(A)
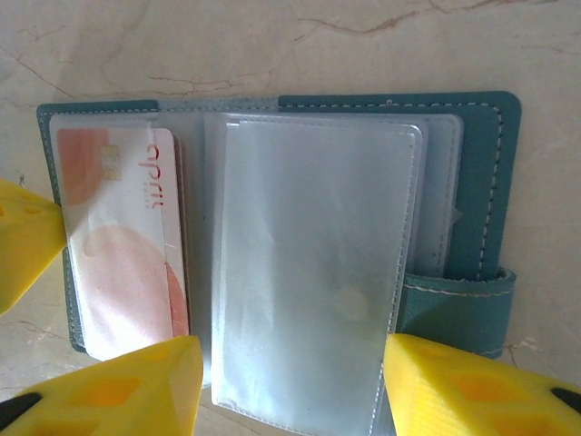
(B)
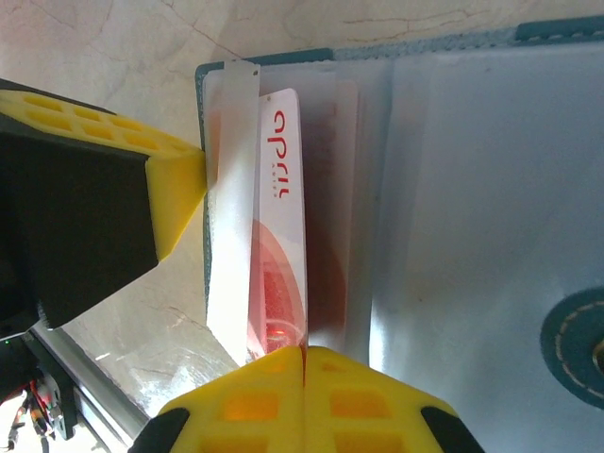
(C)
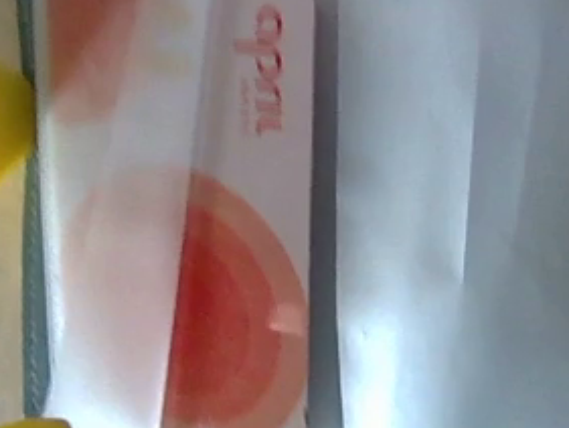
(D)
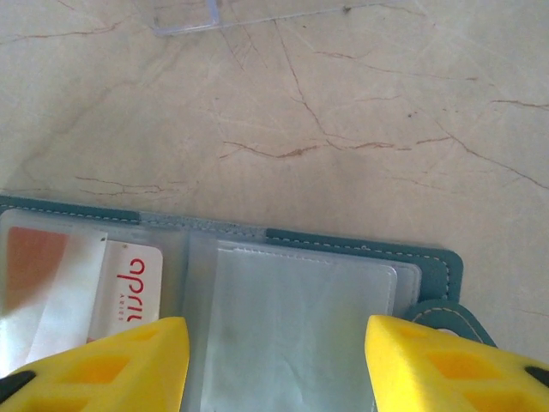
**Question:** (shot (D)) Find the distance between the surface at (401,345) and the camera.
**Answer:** 7.2 cm

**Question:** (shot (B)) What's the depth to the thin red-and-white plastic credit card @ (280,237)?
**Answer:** 10.4 cm

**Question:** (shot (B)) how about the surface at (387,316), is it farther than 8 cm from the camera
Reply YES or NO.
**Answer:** YES

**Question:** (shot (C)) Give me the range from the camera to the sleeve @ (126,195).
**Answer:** 14.7 cm

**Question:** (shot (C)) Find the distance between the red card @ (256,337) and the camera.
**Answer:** 13.9 cm

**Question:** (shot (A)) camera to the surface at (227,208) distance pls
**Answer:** 10.3 cm

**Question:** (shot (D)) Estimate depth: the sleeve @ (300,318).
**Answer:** 10.6 cm

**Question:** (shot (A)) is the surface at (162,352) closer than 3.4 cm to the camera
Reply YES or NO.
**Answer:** NO

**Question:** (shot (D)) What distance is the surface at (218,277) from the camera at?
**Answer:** 10.9 cm

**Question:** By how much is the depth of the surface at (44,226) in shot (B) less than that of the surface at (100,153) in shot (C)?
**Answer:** 5.7 cm

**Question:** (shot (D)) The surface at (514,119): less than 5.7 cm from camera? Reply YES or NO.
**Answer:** NO

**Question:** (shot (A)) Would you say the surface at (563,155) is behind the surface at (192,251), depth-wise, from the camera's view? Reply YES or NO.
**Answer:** NO

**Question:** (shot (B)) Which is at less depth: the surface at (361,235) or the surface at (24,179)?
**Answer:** the surface at (24,179)

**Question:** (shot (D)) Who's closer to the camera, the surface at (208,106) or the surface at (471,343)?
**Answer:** the surface at (471,343)

